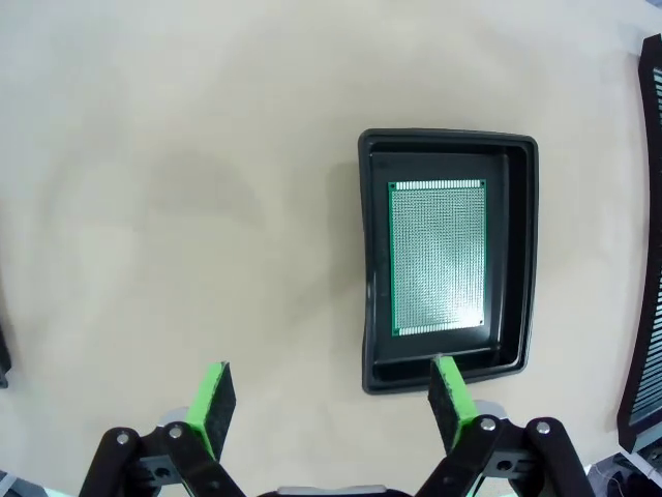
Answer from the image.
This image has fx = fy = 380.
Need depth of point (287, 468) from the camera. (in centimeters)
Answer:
Roughly 30.9 cm.
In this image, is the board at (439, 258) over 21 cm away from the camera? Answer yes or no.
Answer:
Yes.
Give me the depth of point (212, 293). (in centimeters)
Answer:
Roughly 27.6 cm.
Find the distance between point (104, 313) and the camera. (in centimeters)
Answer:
Roughly 27.2 cm.
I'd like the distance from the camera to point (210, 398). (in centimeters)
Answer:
Roughly 11.6 cm.
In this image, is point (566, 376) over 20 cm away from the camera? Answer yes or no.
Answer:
Yes.
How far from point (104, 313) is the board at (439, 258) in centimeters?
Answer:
Roughly 27.9 cm.
